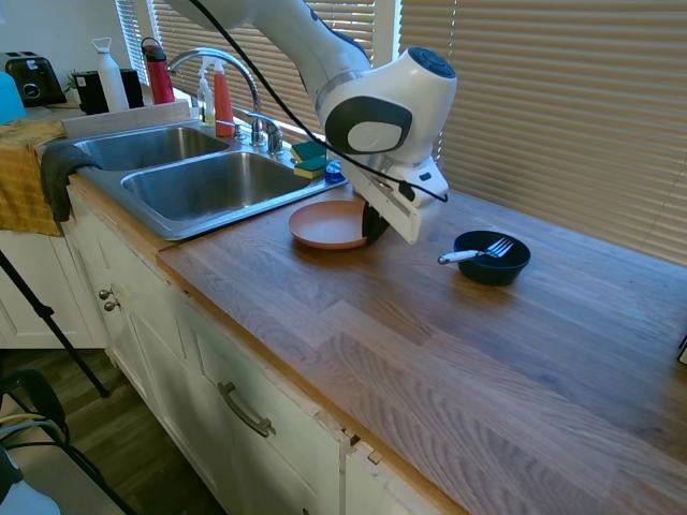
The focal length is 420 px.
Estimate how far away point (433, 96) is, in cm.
50.3
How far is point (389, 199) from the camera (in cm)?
64.8
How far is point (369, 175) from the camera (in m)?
0.667
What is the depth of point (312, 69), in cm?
54.3
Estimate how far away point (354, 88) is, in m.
0.485
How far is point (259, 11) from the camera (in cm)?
45.7
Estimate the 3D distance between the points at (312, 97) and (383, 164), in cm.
13.2
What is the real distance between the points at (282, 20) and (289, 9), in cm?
1.5
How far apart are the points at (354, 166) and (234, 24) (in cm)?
32.4
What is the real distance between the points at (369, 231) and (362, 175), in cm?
10.5
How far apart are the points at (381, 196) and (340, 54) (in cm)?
21.5
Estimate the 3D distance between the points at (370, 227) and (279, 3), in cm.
36.8
